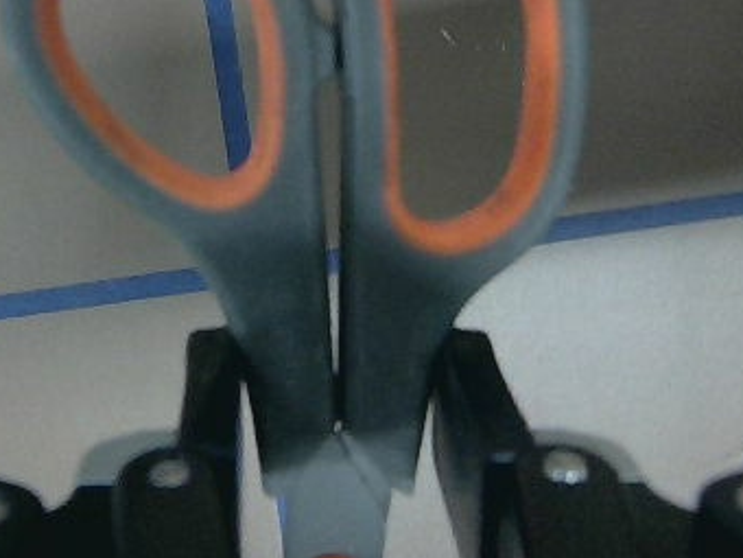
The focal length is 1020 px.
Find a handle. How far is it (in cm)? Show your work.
Pixel: (405, 296)
Opposite edges: (346, 117), (582, 100)
Size in pixels = sqrt((582 - 346)**2 + (117 - 100)**2) = 237 px
Physical size ~ 3.4 cm
Depth = focal length * physical size / size in pixels = 1020 * 3.4 / 237 = 14.6 cm
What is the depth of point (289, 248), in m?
0.14
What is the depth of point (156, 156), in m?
0.14
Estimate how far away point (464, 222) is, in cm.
14.6
